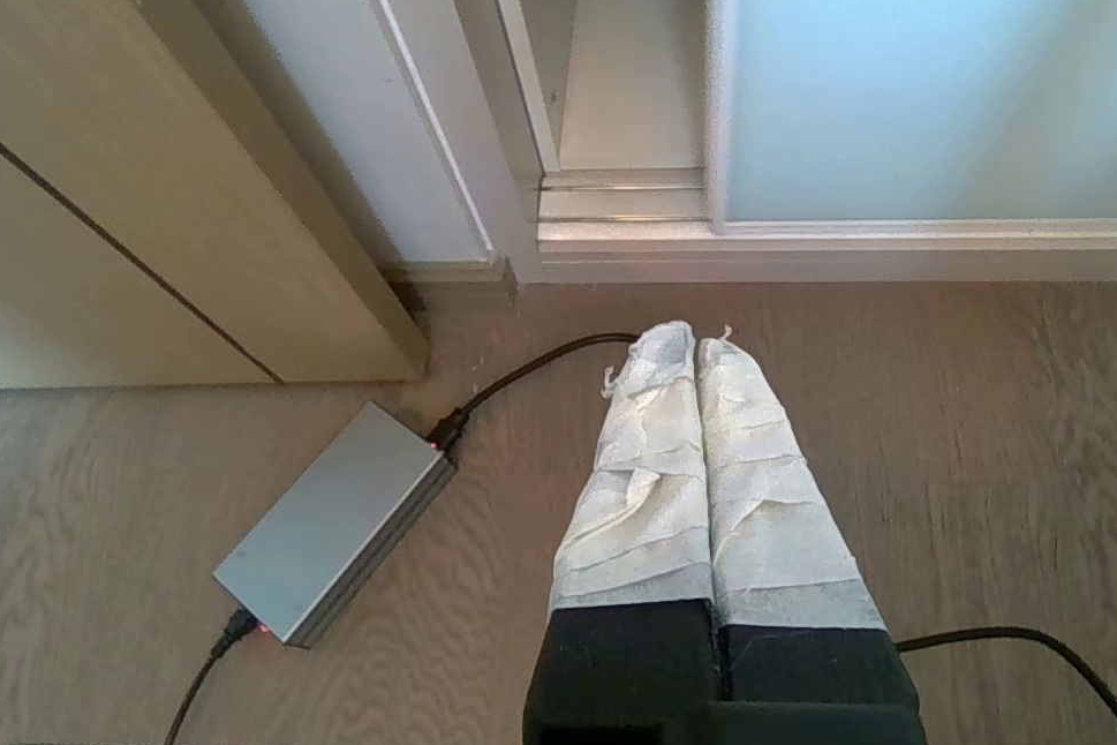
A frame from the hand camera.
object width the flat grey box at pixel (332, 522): 11.0 centimetres.
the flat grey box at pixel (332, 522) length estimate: 20.7 centimetres.
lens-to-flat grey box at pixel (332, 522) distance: 67.7 centimetres.
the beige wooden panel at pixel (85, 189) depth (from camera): 49.1 centimetres.
